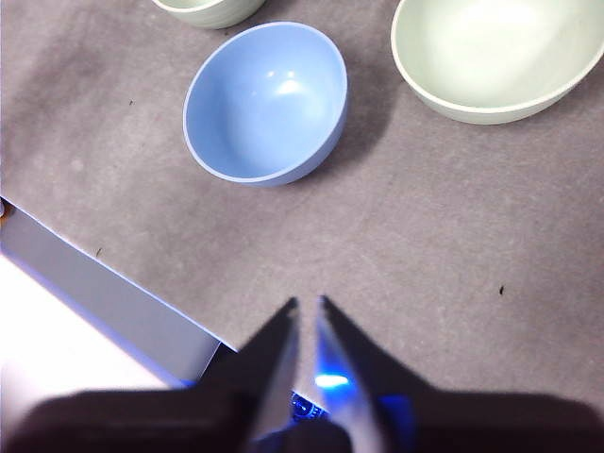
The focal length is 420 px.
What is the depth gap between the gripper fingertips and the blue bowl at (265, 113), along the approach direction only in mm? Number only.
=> 284
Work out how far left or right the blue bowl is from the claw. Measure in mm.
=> 39 left
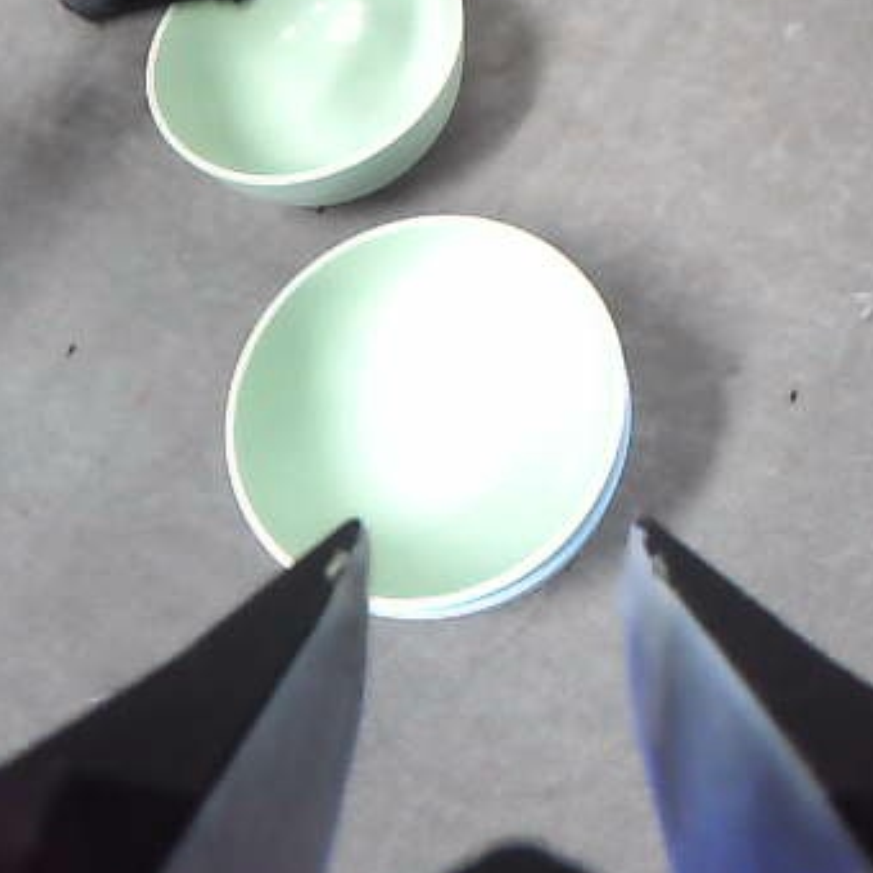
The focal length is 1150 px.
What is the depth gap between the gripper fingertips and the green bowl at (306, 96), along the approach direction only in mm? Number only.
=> 412
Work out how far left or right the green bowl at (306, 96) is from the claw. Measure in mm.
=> 87 left
